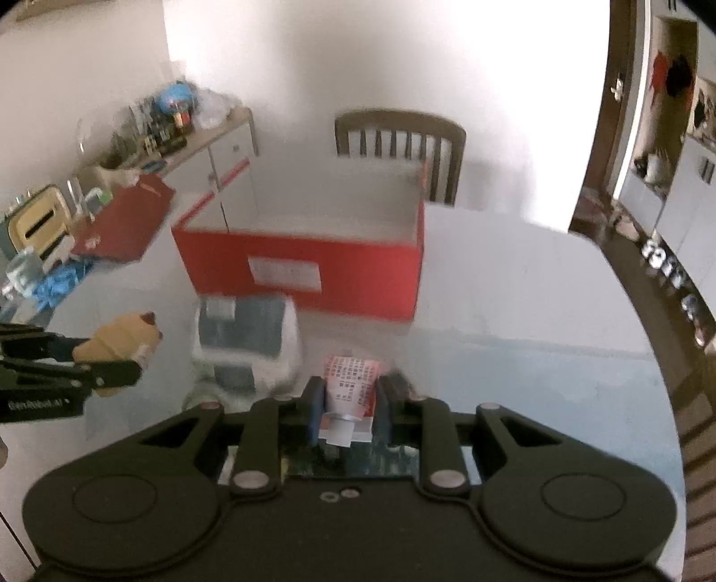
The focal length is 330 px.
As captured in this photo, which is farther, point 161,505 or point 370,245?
point 370,245

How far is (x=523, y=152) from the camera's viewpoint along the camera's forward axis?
0.996m

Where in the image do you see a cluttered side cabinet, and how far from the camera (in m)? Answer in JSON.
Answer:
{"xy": [170, 130], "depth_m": 0.945}

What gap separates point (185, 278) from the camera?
44.7 cm

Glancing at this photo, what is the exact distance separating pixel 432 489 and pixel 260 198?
0.545 m

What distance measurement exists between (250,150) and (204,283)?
3.210ft

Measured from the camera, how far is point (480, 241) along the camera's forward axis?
477 millimetres

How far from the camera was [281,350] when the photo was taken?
1.009 ft

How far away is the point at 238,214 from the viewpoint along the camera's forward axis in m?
0.483

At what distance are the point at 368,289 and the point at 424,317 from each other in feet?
0.259

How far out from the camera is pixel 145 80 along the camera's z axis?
0.857m

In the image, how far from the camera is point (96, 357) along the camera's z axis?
18.1 cm

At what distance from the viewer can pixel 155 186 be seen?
58.1 cm

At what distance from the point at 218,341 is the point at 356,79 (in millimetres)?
1048

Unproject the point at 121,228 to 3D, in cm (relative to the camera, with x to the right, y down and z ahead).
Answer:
(-42.7, -14.4, 50.1)

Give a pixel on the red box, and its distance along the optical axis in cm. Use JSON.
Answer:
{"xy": [304, 264], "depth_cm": 33.3}

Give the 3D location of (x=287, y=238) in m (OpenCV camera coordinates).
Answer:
(-0.060, -0.065, 0.312)

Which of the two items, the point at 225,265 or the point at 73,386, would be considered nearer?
the point at 73,386

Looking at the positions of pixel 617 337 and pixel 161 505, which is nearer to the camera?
pixel 161 505
